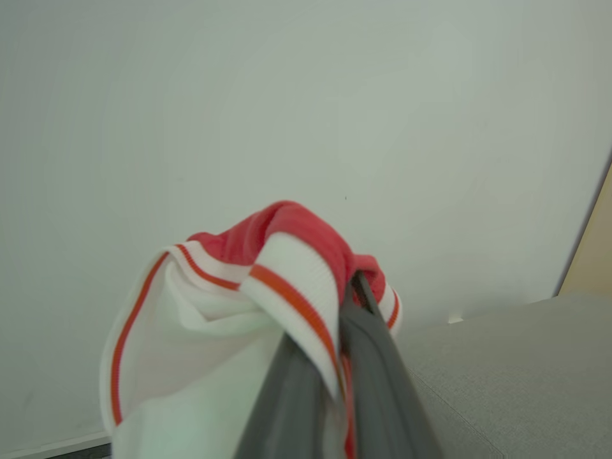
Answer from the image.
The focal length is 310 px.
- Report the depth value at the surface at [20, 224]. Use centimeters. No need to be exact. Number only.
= 49
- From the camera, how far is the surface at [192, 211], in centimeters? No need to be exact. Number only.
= 59
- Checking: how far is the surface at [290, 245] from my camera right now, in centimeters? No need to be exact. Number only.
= 8
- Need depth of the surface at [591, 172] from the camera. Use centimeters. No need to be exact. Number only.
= 125
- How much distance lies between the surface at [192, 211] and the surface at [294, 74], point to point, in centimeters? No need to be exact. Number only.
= 32
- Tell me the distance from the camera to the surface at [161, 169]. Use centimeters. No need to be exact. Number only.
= 55
